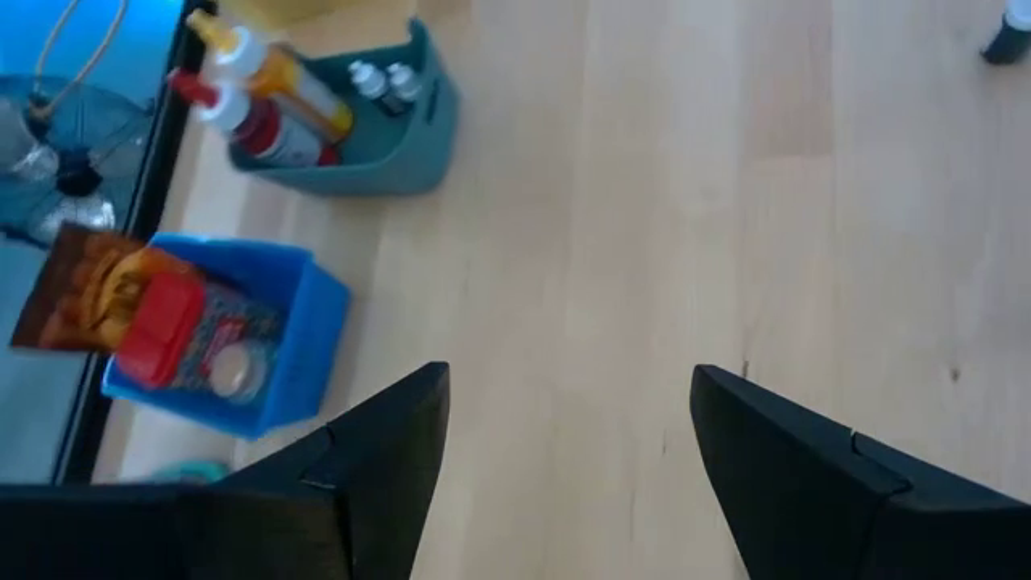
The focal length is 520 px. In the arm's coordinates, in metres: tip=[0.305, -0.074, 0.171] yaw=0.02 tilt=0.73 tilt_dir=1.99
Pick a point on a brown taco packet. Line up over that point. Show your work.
Brown taco packet: at (102, 265)
Where the gripper would land: (654, 432)
Gap right in the image ≈ -0.306 m
Gap up in the image ≈ 0.097 m
Image right, in the arm's axes = (cos(yaw), sin(yaw)) = (cos(0.02), sin(0.02)) = (1.000, 0.020)
Image up, in the arm's axes = (-sin(yaw), cos(yaw)) = (-0.020, 1.000)
Move = gap right × image right + gap up × image up = -0.306 × (1.000, 0.020) + 0.097 × (-0.020, 1.000) = (-0.308, 0.091) m
Goal = tip + move = (0.305, -0.074) + (-0.308, 0.091) = (-0.003, 0.017) m
Length of the move = √((-0.308)² + 0.091²) = 0.321 m
Lined up before the move (within 0.02 m)? 0.321 ≥ 0.02, so no
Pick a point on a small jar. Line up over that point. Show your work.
Small jar: at (242, 363)
Where the gripper would land: (654, 432)
Gap right in the image ≈ -0.226 m
Gap up in the image ≈ 0.040 m
Image right, in the arm's axes = (cos(yaw), sin(yaw)) = (cos(0.02), sin(0.02)) = (1.000, 0.020)
Image up, in the arm's axes = (-sin(yaw), cos(yaw)) = (-0.020, 1.000)
Move = gap right × image right + gap up × image up = -0.226 × (1.000, 0.020) + 0.040 × (-0.020, 1.000) = (-0.227, 0.035) m
Goal = tip + move = (0.305, -0.074) + (-0.227, 0.035) = (0.078, -0.039) m
Length of the move = √((-0.227)² + 0.035²) = 0.230 m
Lined up before the move (within 0.02 m)? 0.230 ≥ 0.02, so no
